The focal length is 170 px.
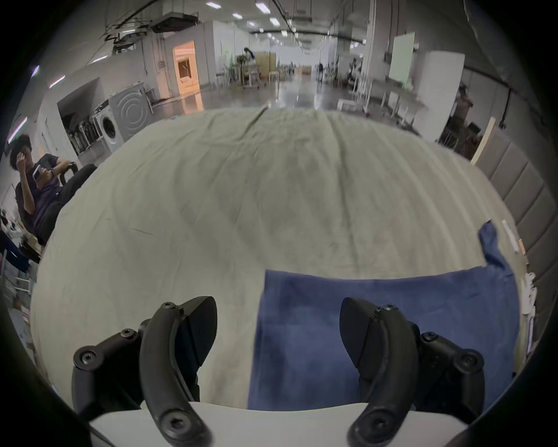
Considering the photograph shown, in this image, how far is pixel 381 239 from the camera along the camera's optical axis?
19.3 centimetres

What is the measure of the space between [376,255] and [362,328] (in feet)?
0.43

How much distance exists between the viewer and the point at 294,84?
12.994ft

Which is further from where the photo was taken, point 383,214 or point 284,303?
point 383,214

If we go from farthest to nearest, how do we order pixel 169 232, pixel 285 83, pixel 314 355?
pixel 285 83 → pixel 169 232 → pixel 314 355

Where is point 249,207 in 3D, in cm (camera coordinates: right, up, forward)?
(-4.1, 2.2, 22.4)

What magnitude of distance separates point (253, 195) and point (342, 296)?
7.03 inches

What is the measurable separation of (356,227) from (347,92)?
19.375 feet

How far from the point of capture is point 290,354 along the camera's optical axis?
0.12 m

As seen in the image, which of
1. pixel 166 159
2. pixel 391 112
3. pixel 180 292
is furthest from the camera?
pixel 391 112

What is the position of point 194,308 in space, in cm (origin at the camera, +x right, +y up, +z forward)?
(-4.7, -4.7, 7.7)

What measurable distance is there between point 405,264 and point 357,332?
0.501 ft

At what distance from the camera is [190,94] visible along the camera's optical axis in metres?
4.02

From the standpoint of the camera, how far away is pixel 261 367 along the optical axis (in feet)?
0.36

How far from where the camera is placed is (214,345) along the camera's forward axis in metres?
0.12

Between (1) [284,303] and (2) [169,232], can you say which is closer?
(1) [284,303]

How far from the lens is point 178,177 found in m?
0.28

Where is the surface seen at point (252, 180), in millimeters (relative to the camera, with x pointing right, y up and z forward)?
(-42, 71, 260)

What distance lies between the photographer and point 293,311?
0.471ft

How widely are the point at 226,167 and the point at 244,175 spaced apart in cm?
4.9

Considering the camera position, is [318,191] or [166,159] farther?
[166,159]

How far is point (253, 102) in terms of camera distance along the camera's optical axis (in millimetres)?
2553
